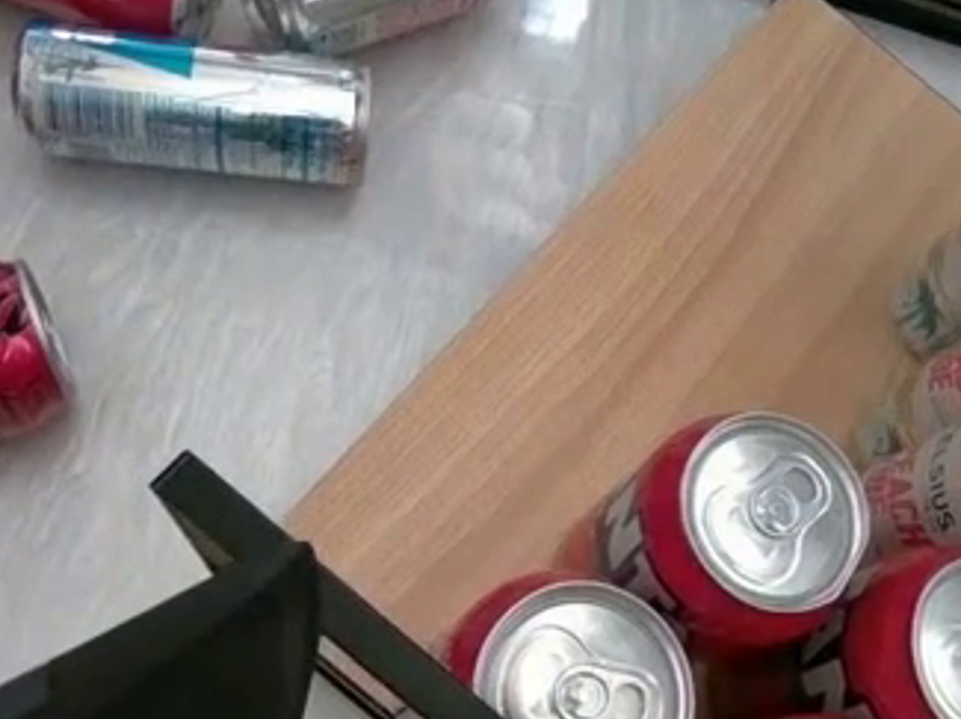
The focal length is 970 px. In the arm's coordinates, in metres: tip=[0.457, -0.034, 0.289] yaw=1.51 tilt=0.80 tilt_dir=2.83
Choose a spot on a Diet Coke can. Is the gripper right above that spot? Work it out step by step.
Diet Coke can: at (563, 652)
Going straight down, the gripper lands at: (493, 717)
Gap right in the image ≈ 0.019 m
Gap up in the image ≈ 0.017 m
Image right, in the arm's axes = (cos(yaw), sin(yaw)) = (cos(1.51), sin(1.51)) = (0.061, 0.998)
Image up, in the arm's axes = (-sin(yaw), cos(yaw)) = (-0.998, 0.061)
Move = gap right · image right + gap up · image up = 0.019 · (0.061, 0.998) + 0.017 · (-0.998, 0.061) = (-0.016, 0.020) m
New position = tip + move = (0.457, -0.034) + (-0.016, 0.020) = (0.441, -0.014) m
Length of the move = √((-0.016)² + 0.020²) = 0.026 m
Lined up (within 0.02 m)? 0.026 ≥ 0.02, so no
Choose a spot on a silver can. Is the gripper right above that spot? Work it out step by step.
Silver can: at (131, 99)
Going straight down, the gripper lands at: (493, 717)
Gap right in the image ≈ -0.129 m
Gap up in the image ≈ 0.240 m
Image right, in the arm's axes = (cos(yaw), sin(yaw)) = (cos(1.51), sin(1.51)) = (0.061, 0.998)
Image up, in the arm's axes = (-sin(yaw), cos(yaw)) = (-0.998, 0.061)
Move = gap right · image right + gap up · image up = -0.129 · (0.061, 0.998) + 0.240 · (-0.998, 0.061) = (-0.247, -0.114) m
New position = tip + move = (0.457, -0.034) + (-0.247, -0.114) = (0.210, -0.148) m
Length of the move = √((-0.247)² + (-0.114)²) = 0.272 m
Lined up (within 0.02 m)? 0.272 ≥ 0.02, so no
